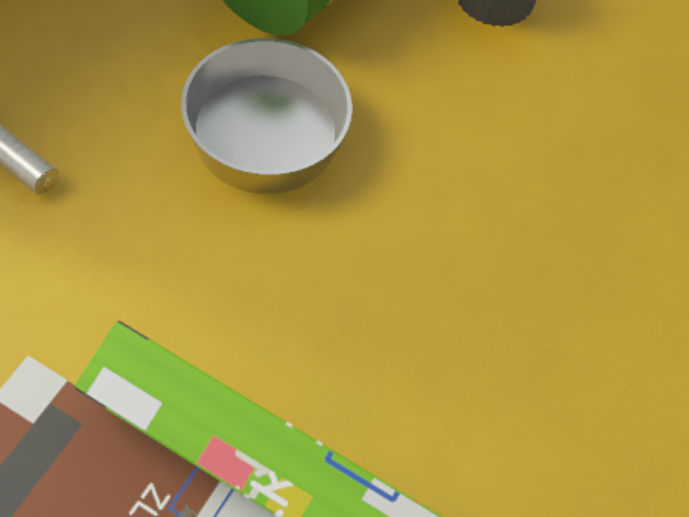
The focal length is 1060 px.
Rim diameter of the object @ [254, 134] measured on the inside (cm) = 5.4 cm
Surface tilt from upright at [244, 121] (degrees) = 90 deg
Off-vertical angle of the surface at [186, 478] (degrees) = 90 deg
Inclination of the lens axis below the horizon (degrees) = 60 deg
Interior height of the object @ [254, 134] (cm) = 1.5 cm
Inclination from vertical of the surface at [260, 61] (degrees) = 12 deg
